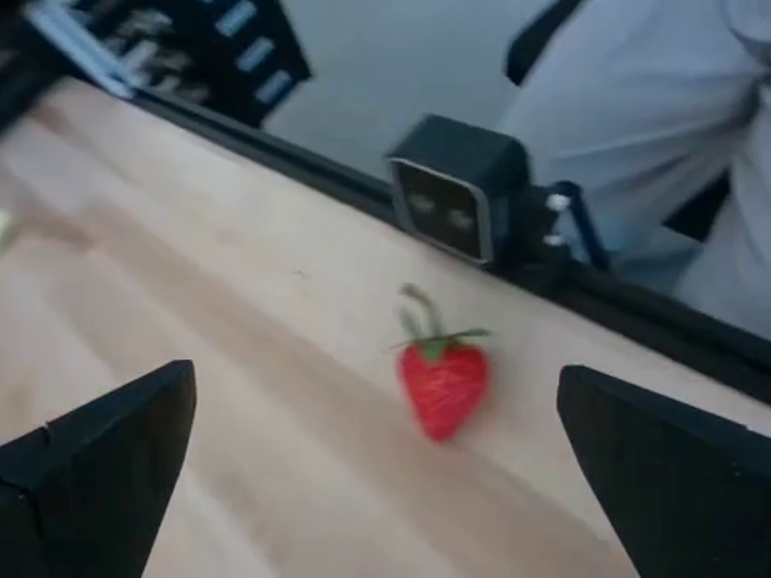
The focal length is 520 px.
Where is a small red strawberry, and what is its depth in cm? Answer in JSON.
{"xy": [444, 366], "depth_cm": 17.2}
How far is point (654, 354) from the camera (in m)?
0.177
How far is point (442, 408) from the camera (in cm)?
17.4
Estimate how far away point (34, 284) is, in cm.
32.0
